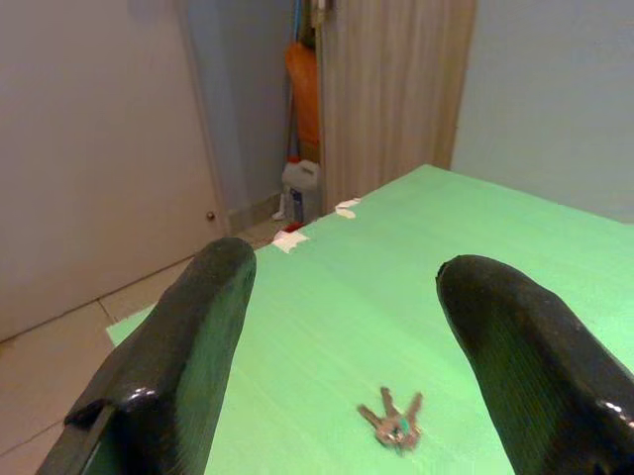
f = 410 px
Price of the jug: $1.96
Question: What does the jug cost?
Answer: $1.96

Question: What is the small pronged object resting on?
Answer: The green surface

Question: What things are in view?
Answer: A green surface, a small brownish object with prongs, two dark gripper fingers, a door, a whitish jug, something orange and a tiled floor.

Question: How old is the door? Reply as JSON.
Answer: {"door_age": null, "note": "can't tell from the photo"}

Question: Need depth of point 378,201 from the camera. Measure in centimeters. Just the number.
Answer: 63.2

